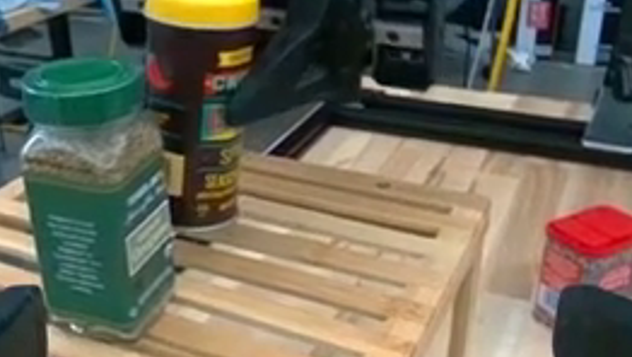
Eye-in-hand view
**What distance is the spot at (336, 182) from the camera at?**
I'd estimate 17.3 inches.

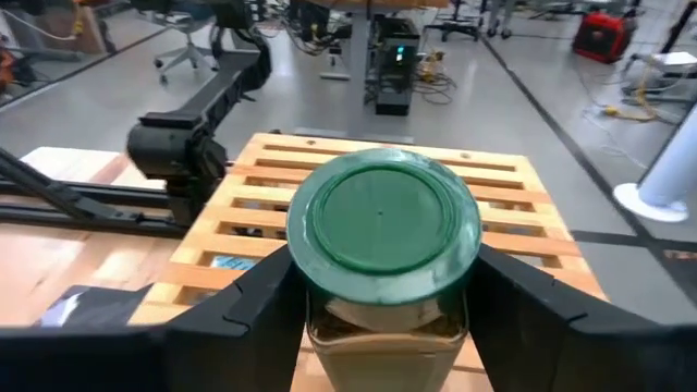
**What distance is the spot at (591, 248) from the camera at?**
I'd estimate 62.1 inches.

